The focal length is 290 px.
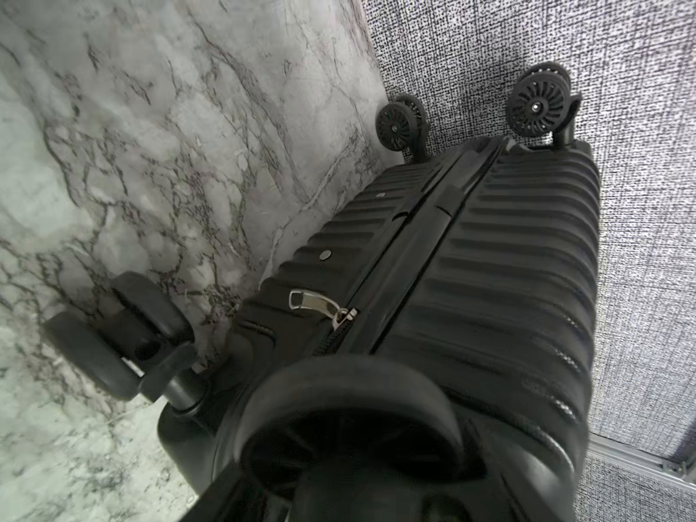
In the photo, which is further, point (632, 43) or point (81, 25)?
point (632, 43)

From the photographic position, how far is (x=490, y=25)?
0.32 metres

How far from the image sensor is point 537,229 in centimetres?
18.3

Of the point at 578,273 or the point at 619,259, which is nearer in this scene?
the point at 578,273

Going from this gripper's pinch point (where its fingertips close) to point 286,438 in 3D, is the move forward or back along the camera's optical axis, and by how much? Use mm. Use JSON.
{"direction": "back", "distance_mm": 27}

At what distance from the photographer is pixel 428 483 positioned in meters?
0.06

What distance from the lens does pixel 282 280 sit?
205 millimetres

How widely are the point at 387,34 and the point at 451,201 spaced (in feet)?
0.81

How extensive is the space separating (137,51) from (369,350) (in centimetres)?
20.3

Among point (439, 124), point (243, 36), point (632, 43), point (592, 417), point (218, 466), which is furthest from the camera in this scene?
point (592, 417)

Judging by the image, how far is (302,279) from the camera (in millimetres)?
198

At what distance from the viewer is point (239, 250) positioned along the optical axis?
0.23 metres

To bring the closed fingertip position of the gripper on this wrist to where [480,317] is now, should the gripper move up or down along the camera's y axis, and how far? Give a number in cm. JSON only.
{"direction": "up", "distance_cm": 2.6}

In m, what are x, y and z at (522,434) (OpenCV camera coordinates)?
(0.064, 0.060, 0.103)

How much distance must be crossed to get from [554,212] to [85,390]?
0.998ft

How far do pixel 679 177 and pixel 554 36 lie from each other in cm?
21.2

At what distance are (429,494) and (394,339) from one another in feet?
0.27

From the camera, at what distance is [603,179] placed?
0.36 metres

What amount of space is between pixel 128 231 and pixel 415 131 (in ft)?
0.86

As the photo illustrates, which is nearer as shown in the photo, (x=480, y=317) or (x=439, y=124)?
(x=480, y=317)

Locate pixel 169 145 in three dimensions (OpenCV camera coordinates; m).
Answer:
(-0.112, -0.068, 0.191)

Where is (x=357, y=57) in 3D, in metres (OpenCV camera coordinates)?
(0.011, -0.209, 0.324)

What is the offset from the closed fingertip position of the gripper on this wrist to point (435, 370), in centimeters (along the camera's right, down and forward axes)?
(3.3, -0.8, 3.0)

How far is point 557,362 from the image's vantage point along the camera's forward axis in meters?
0.12

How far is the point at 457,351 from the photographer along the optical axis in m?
0.13

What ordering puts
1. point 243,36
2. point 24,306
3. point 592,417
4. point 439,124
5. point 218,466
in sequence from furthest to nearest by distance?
1. point 592,417
2. point 439,124
3. point 243,36
4. point 24,306
5. point 218,466

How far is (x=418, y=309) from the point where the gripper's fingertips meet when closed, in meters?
0.07
